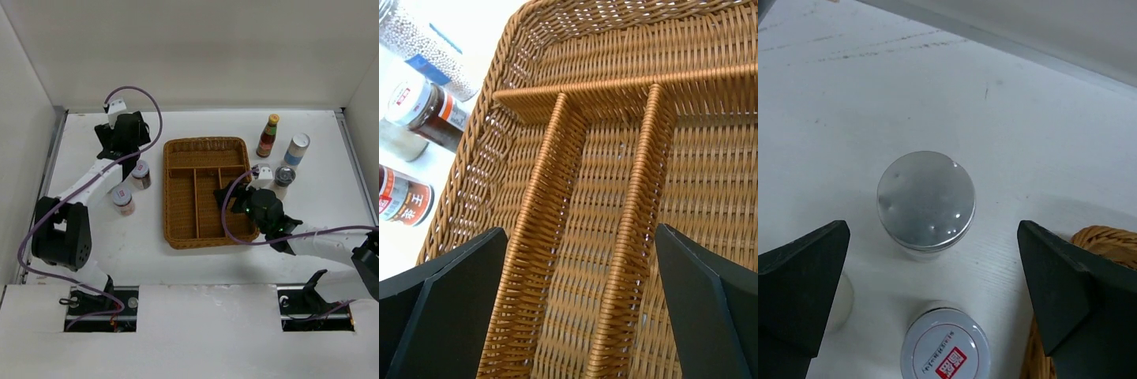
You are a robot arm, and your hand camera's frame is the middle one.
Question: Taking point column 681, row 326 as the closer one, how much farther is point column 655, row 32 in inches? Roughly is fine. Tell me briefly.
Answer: Approximately 8 inches.

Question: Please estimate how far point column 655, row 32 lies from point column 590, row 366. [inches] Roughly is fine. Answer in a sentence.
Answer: The distance is about 12 inches.

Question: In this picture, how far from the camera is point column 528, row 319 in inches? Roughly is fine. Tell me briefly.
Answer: Roughly 10 inches from the viewpoint.

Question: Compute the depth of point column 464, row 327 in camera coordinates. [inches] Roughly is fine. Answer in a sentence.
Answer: It's roughly 4 inches from the lens.

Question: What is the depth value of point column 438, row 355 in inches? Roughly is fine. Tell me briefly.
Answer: Approximately 3 inches.

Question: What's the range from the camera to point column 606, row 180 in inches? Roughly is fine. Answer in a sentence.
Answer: I'd estimate 11 inches.

